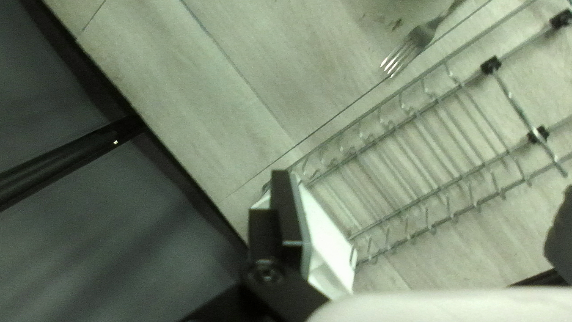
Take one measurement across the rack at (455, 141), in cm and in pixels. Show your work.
Actual size ≈ 16.6 cm
Opposite edges: (434, 64), (519, 185)
Size in the image = sqrt((519 - 434)^2 + (185 - 64)^2) = 148 px
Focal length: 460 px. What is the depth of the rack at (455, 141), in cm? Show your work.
Depth = focal length * actual size / size in the image = 460 * 16.6 / 148 = 51.6 cm
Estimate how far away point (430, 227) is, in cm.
56.7
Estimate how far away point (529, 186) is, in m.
0.510
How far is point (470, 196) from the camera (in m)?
0.535
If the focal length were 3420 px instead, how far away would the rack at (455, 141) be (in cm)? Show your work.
Depth = focal length * actual size / size in the image = 3420 * 16.6 / 148 = 383.6 cm
